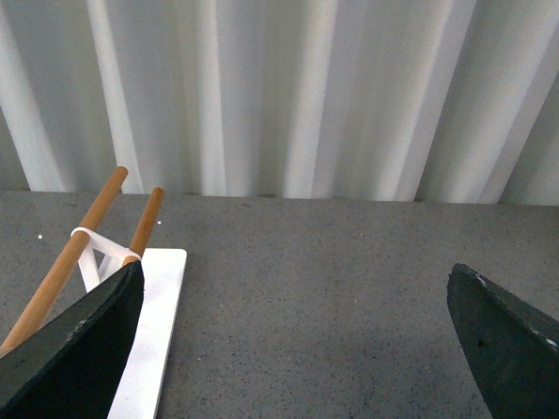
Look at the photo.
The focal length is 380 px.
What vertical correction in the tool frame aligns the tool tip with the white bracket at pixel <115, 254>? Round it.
The gripper should go 15 centimeters down.
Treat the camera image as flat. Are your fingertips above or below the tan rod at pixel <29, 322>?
The fingertips appear above the tan rod at pixel <29, 322> in the camera image.
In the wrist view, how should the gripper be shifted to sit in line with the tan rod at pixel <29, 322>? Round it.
Go 16 centimeters left and 13 centimeters down.
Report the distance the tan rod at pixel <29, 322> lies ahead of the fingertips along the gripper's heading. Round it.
Still 10 centimeters.
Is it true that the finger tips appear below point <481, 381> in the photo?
No.
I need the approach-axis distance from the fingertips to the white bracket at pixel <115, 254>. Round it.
Around 20 centimeters to go.
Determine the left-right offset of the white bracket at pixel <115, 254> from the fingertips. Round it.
Maybe 14 centimeters left.
